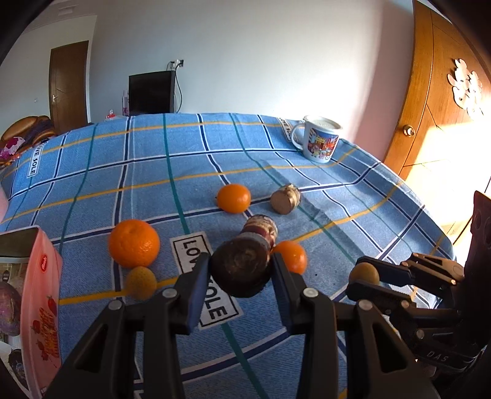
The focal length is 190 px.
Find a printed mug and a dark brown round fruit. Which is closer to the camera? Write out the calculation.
Printed mug: at (321, 143), depth ≈ 37.9 cm
Dark brown round fruit: at (242, 269), depth ≈ 10.7 cm
Compare the depths: 10.7 < 37.9
Closer: dark brown round fruit
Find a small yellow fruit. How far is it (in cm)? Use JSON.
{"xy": [141, 281], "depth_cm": 12.0}
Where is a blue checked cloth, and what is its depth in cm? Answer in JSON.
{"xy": [184, 160], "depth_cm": 31.3}
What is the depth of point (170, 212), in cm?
20.8
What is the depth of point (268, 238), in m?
0.163
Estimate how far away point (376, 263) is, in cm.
12.3
